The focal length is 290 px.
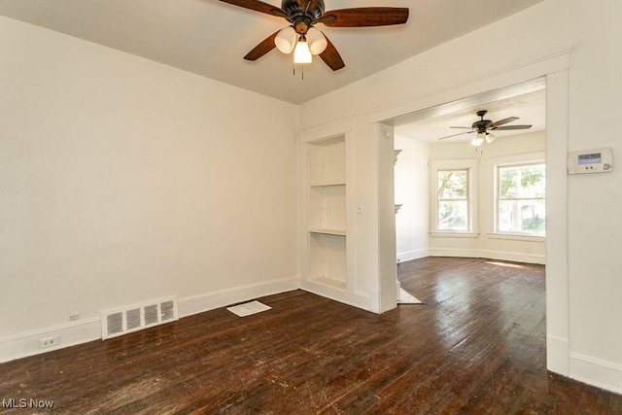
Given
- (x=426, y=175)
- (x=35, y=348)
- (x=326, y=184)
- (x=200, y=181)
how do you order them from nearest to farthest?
(x=35, y=348) → (x=200, y=181) → (x=326, y=184) → (x=426, y=175)

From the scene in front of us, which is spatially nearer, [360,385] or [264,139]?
[360,385]

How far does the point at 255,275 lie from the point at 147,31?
2.93m

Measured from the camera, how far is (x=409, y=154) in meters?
6.71

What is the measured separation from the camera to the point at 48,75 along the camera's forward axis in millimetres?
2557

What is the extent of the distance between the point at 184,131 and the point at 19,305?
7.09 feet

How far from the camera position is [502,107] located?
15.2 ft

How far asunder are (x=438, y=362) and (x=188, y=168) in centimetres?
315

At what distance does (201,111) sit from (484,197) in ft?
21.1

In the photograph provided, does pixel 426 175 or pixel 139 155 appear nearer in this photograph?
pixel 139 155

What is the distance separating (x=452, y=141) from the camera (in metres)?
6.97

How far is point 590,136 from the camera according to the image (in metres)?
1.98

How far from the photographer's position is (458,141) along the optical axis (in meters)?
6.97

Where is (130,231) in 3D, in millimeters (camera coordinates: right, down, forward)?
(-1854, 250, 2961)

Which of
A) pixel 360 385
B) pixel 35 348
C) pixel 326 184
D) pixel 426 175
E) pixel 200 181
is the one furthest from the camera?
pixel 426 175

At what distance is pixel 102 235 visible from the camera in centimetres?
280

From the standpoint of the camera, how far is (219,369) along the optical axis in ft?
7.23

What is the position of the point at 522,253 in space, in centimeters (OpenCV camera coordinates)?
(458, 99, 624)

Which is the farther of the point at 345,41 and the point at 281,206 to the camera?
the point at 281,206

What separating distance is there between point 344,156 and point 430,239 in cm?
412

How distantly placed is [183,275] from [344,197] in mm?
2388

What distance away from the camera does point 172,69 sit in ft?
10.6

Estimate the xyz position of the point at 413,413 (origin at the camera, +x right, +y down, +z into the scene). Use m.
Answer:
(0.61, 1.22, 1.71)
